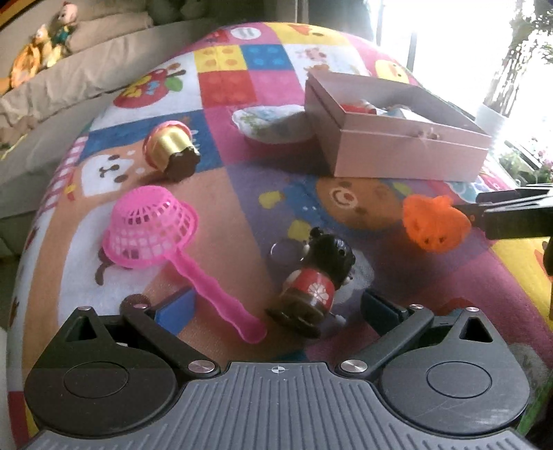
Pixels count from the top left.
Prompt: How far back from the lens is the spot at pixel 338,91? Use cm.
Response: I'd say 35.2cm.

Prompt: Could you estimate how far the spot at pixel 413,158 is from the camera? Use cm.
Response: About 23.0cm.

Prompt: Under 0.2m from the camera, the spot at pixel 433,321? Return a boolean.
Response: true

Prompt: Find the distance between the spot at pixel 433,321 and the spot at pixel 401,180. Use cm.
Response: They're about 19.8cm apart.

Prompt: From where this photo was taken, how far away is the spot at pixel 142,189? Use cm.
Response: 18.1cm from the camera.

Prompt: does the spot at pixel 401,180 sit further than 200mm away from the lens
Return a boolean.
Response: true

